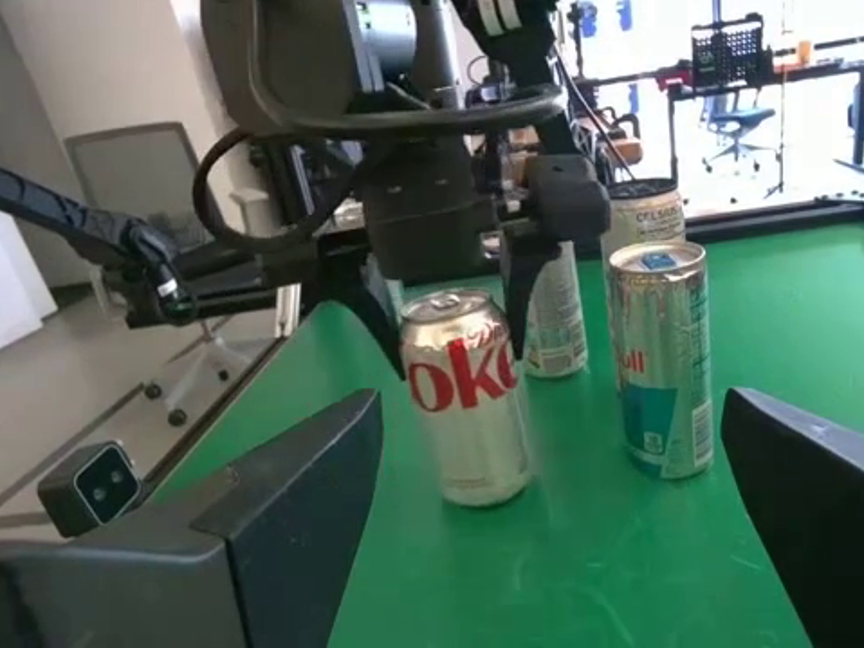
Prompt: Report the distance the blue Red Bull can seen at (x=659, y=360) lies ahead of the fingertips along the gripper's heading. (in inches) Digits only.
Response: 8.2

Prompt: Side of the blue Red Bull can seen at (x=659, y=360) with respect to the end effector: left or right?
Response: right

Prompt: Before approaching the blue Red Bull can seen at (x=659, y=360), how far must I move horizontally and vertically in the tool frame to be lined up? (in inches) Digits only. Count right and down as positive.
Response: 2.9, 3.2

